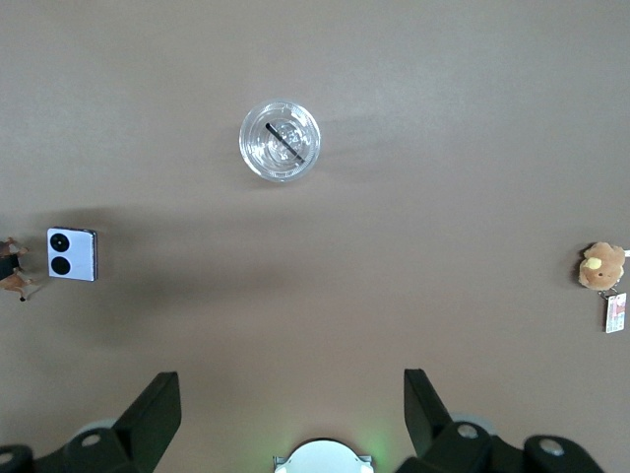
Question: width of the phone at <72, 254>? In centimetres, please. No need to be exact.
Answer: About 8 cm

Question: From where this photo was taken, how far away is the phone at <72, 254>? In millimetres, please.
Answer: About 627 mm

